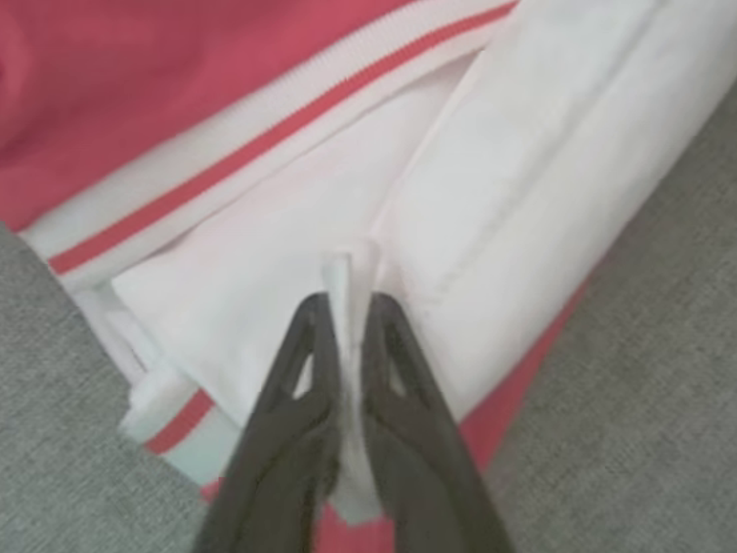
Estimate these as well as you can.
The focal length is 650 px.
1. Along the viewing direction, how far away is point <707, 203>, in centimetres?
14.8 centimetres
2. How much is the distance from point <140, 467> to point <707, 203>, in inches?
5.3 inches
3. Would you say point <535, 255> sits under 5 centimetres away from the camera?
no
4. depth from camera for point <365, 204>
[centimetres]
12.4 centimetres
